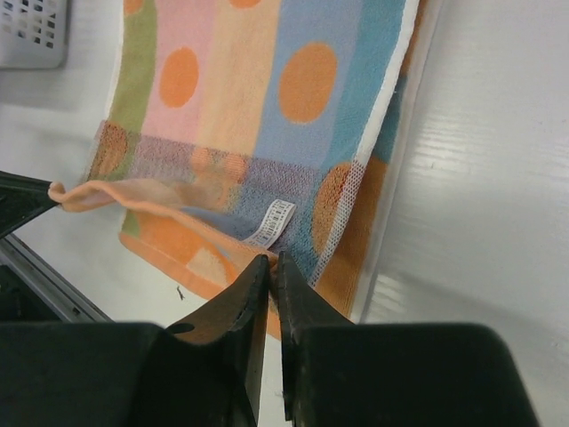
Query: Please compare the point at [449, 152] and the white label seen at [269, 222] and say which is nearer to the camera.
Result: point at [449, 152]
